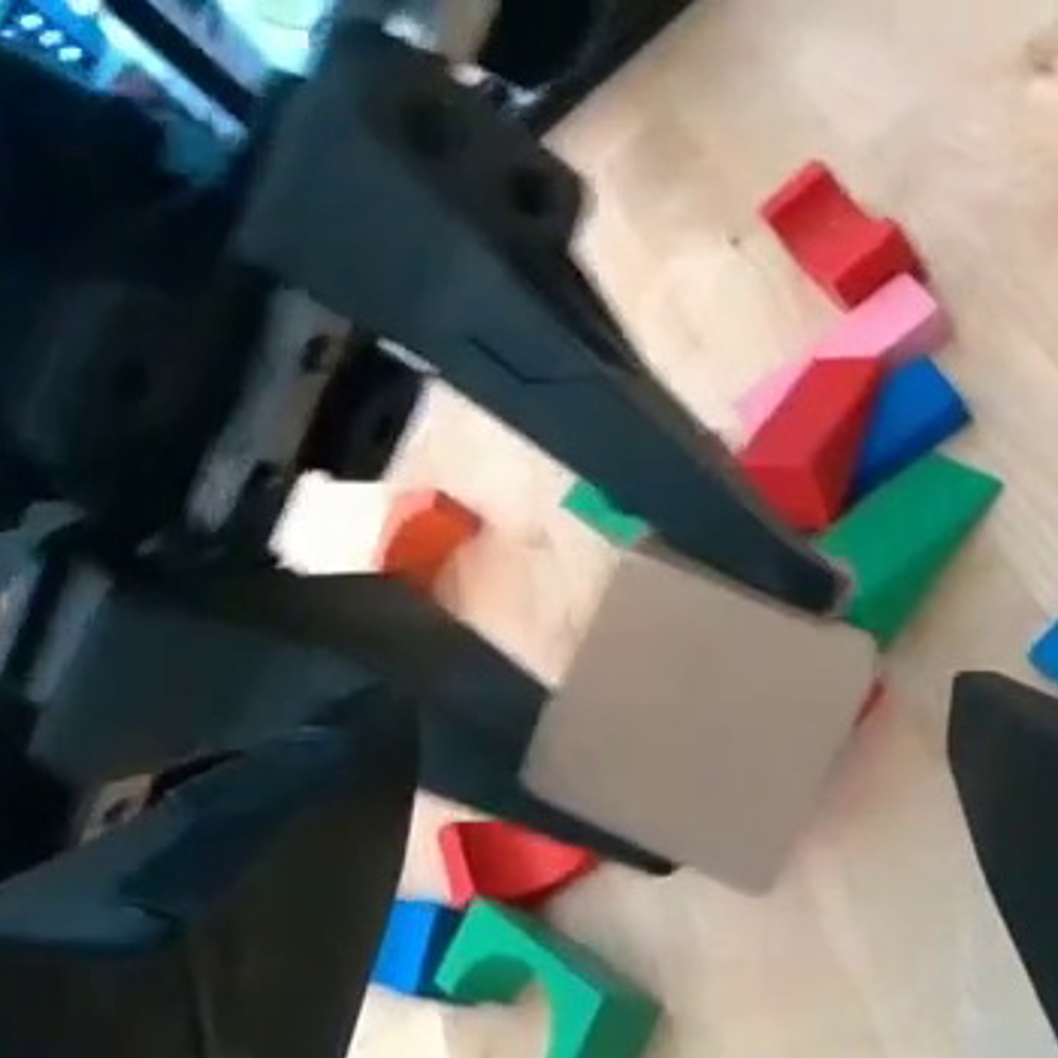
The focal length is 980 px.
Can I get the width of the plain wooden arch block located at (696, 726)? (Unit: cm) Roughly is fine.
approximately 3cm
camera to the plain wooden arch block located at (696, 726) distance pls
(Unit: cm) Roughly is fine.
approximately 10cm
